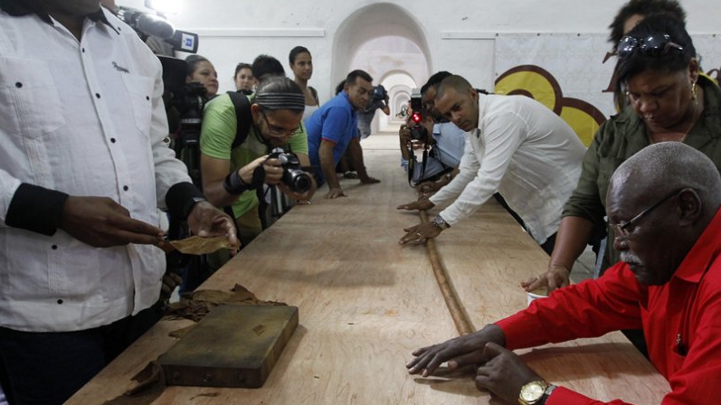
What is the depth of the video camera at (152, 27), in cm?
230.3
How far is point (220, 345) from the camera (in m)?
1.102
